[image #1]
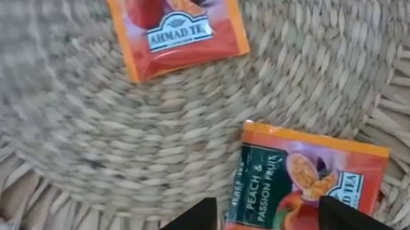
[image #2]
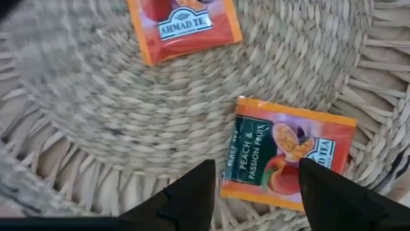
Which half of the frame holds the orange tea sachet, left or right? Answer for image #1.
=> Right
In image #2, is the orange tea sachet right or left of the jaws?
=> Right
